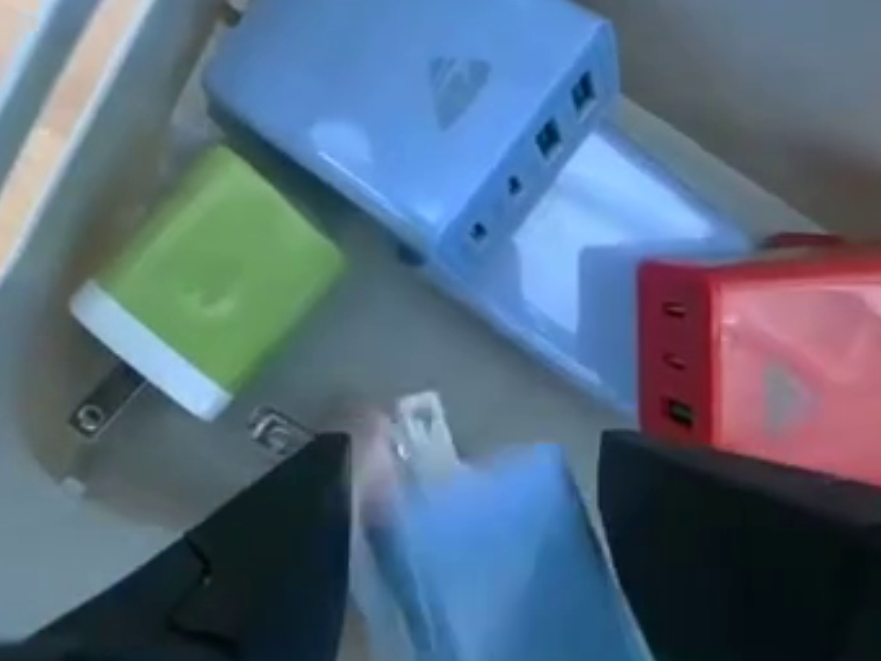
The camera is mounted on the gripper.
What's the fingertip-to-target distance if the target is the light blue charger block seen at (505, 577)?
Around 17 millimeters

